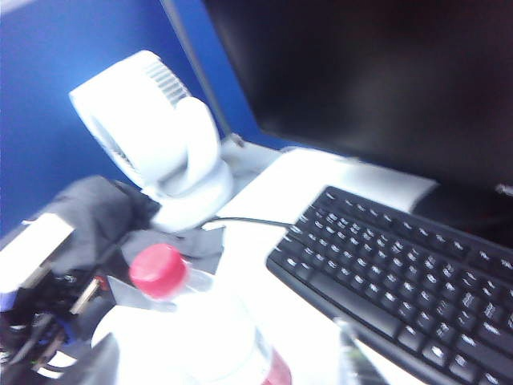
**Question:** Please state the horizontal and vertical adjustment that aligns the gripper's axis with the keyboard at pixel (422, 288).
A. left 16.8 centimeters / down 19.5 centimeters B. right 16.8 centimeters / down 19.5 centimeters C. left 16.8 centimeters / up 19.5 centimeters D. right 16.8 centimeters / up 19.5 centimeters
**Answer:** B

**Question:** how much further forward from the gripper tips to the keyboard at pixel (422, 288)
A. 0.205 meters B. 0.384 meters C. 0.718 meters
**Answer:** A

